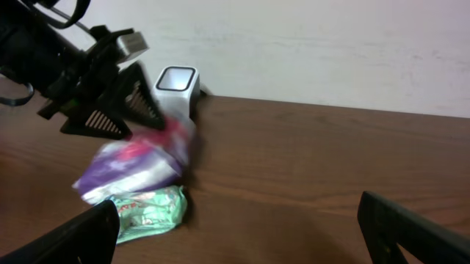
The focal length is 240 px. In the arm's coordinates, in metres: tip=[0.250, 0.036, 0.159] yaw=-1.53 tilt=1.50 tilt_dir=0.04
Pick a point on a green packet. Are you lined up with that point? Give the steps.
Green packet: pixel (150, 210)
Where the gripper would land if lowered vertically: below the picture
Error right in the picture ≈ -0.086 m
Error up in the picture ≈ 0.117 m
Picture right, in the arm's axes = (cos(yaw), sin(yaw)) = (cos(-1.53), sin(-1.53)) = (0.041, -0.999)
Picture up, in the arm's axes = (-sin(yaw), cos(yaw)) = (0.999, 0.041)
Move = error right × picture right + error up × picture up = -0.086 × (0.041, -0.999) + 0.117 × (0.999, 0.041) = (0.113, 0.091) m
Target = tip + move = (0.250, 0.036) + (0.113, 0.091) = (0.363, 0.127) m
Distance to move = √(0.113² + 0.091²) = 0.145 m
Lined up (within 0.02 m)? 0.145 ≥ 0.02, so no
